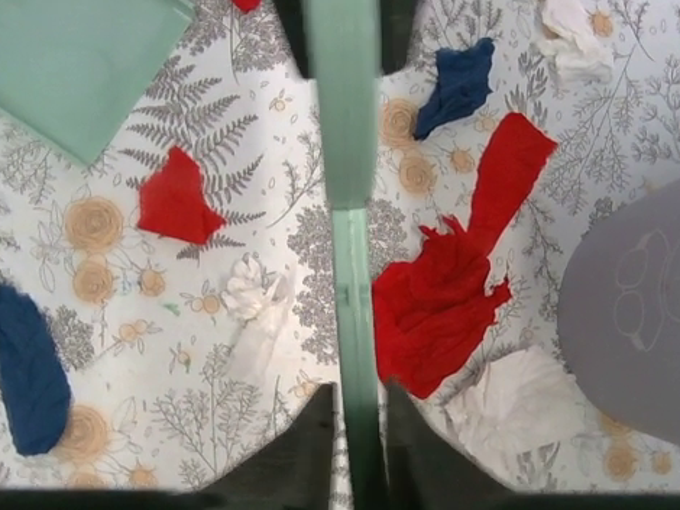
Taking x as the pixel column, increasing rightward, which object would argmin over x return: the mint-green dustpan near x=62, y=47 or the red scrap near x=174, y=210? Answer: the mint-green dustpan
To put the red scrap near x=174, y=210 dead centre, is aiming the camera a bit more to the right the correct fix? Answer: no
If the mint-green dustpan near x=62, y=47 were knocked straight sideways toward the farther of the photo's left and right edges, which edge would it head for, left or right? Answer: right
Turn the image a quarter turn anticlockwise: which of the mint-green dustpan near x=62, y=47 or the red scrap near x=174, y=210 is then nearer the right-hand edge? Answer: the red scrap
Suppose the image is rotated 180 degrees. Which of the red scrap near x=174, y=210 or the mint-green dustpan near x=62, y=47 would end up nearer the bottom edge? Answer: the mint-green dustpan
